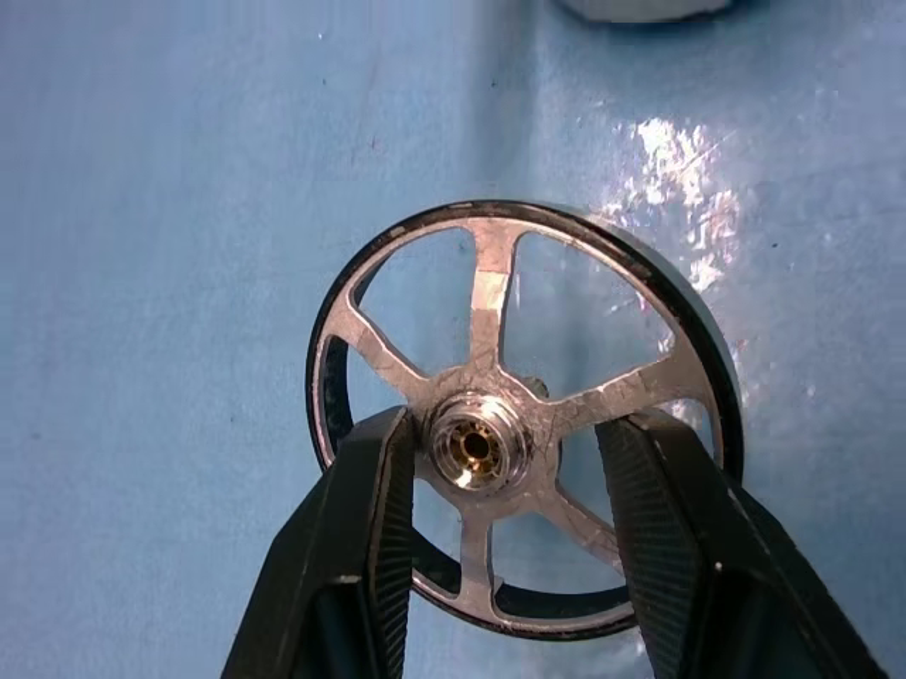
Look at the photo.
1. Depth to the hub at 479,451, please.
100 millimeters
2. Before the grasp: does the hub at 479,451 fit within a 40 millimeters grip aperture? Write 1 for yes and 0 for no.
1
